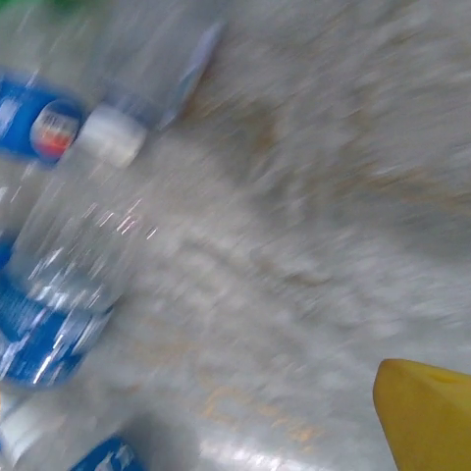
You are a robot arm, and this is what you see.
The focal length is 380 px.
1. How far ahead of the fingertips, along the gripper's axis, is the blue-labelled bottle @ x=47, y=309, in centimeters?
8.3cm or so.
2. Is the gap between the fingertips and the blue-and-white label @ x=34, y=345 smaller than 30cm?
yes
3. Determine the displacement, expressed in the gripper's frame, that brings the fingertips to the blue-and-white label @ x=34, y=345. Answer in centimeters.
Shift 7.2cm left, 5.5cm down and 7.5cm forward.
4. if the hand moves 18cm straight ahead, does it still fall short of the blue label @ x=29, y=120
no
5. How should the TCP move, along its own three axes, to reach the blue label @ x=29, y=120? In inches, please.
Go 3.3in left, 1.6in up and 5.6in forward.
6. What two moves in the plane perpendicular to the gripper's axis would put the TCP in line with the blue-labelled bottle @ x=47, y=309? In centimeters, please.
Move the gripper 6.6cm left and 4.0cm down.
